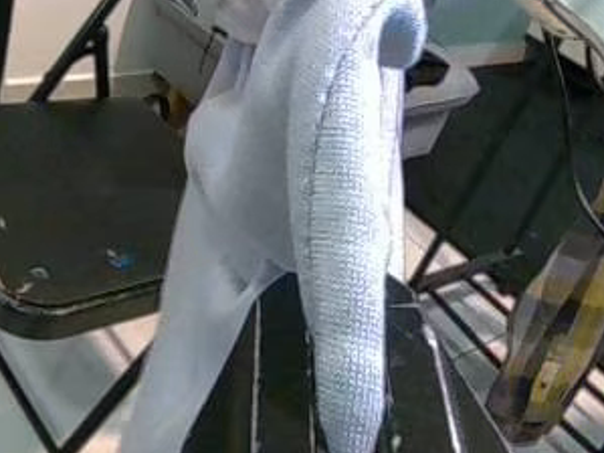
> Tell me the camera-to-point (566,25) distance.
417 mm.
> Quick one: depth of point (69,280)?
839 mm.
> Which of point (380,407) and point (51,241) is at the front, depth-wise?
Point (380,407).
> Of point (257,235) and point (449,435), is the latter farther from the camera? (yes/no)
No.
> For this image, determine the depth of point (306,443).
70 mm.
